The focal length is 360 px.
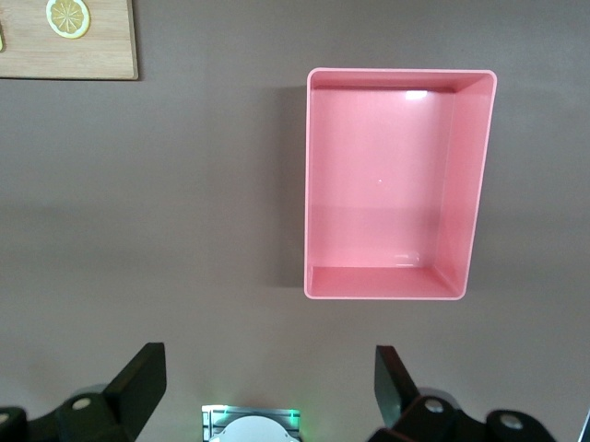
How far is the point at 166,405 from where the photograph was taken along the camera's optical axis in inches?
27.90

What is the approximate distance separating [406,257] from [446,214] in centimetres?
9.9

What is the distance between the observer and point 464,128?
52.3cm

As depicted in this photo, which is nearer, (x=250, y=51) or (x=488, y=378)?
(x=250, y=51)

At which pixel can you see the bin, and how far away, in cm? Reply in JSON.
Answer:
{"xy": [387, 183], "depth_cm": 58.2}

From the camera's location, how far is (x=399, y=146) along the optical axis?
56.6cm

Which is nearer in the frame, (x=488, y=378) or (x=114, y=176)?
(x=114, y=176)

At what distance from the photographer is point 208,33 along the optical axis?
1.724ft

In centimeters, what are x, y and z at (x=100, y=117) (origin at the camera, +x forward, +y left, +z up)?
(55.9, 31.1, 16.6)

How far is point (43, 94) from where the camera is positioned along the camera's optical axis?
550mm

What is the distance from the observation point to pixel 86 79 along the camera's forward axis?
543 mm

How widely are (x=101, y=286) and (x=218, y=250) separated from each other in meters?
0.226

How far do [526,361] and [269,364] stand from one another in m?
0.489

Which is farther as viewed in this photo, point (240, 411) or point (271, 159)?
point (240, 411)

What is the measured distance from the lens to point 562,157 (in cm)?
56.9

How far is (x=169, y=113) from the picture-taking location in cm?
55.7

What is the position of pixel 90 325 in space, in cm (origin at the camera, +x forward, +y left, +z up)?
(66.0, 38.5, -19.3)

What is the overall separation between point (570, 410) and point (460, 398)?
0.219 meters
